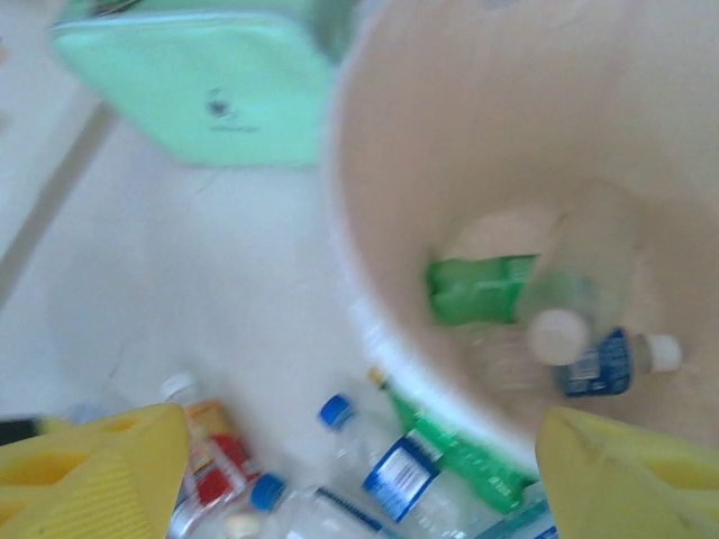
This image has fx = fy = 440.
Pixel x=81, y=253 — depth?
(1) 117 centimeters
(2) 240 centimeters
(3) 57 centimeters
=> (3) 57 centimeters
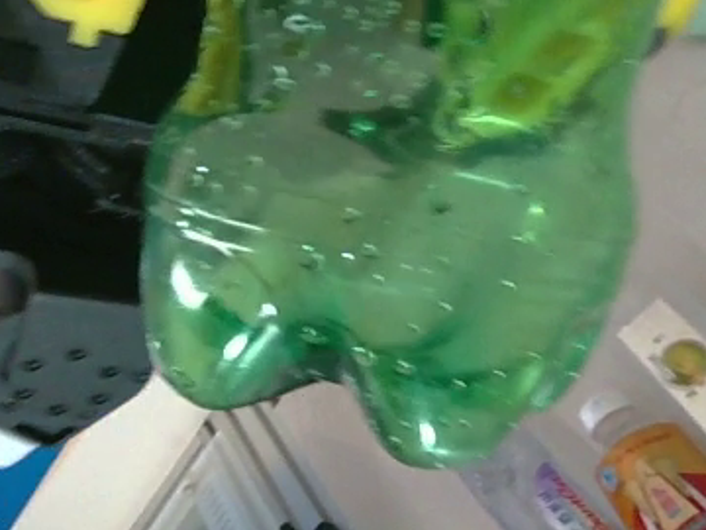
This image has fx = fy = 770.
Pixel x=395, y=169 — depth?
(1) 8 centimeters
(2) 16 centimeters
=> (1) 8 centimeters
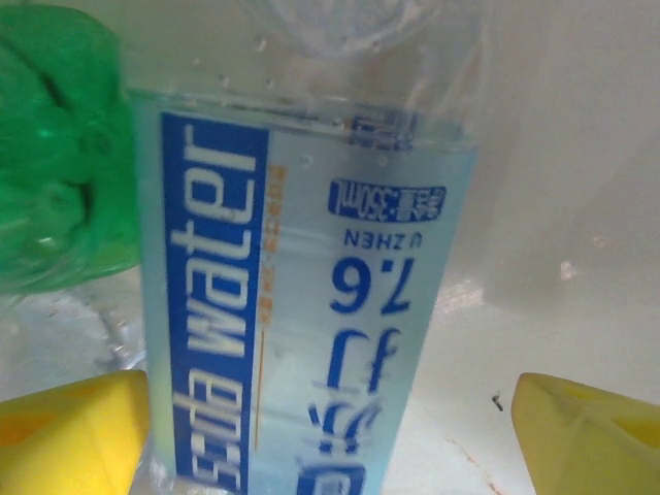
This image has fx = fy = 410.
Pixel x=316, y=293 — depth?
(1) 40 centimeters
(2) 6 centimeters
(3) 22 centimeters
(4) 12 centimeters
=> (2) 6 centimeters
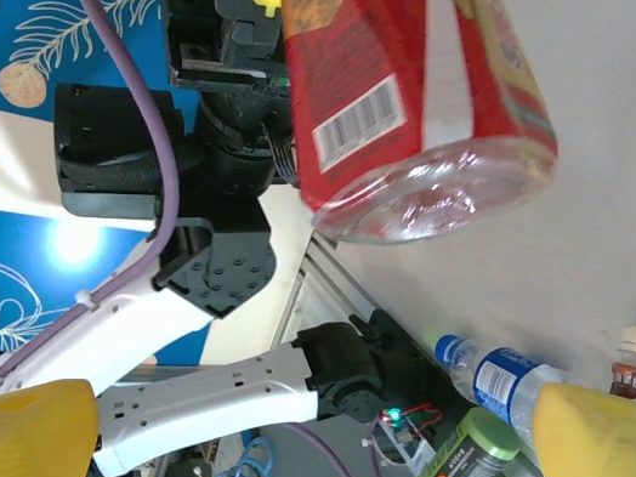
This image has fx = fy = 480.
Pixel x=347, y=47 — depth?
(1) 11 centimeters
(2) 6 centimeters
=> (1) 11 centimeters
